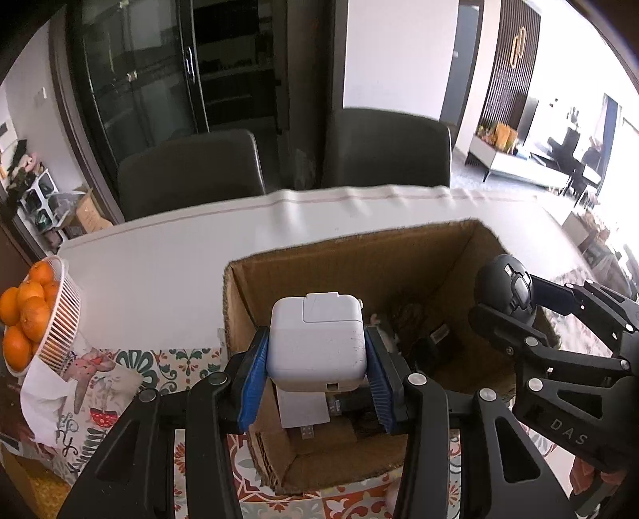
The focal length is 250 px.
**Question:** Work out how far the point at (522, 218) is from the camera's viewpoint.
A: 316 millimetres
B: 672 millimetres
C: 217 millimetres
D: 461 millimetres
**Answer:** D

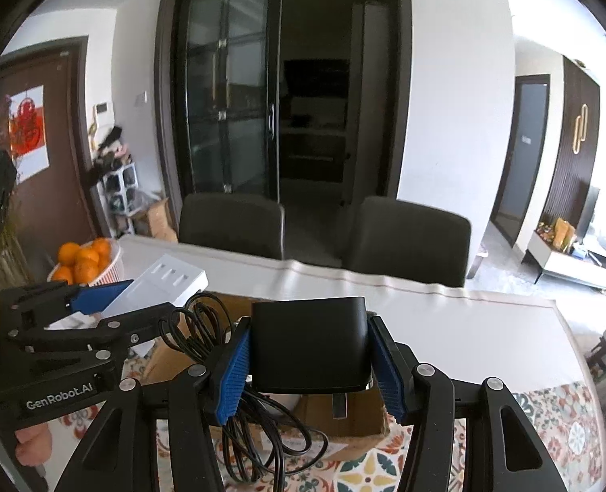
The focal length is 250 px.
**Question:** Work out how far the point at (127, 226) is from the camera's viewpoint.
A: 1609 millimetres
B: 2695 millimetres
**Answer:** A

